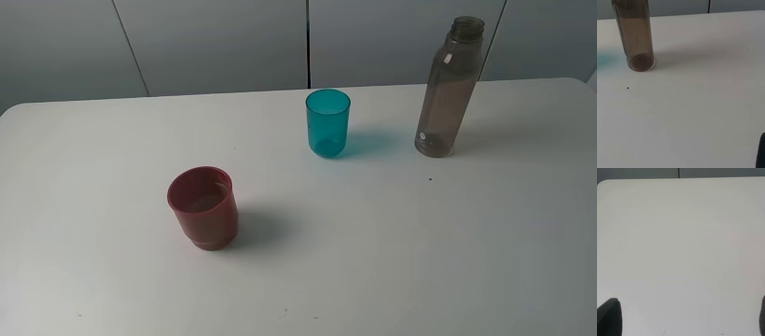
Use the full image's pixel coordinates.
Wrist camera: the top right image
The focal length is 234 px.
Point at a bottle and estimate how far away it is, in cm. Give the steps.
Position in the image: (635, 30)
Opposite edges: (619, 30), (650, 27)
Size in the image = sqrt((650 - 619)**2 + (30 - 27)**2) = 31 px
Real size ~ 6.1 cm
Distance = focal length * real size / size in the image = 234 * 6.1 / 31 = 46.0 cm
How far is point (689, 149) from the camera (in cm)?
39.0
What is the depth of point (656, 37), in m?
0.606
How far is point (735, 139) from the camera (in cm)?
39.8
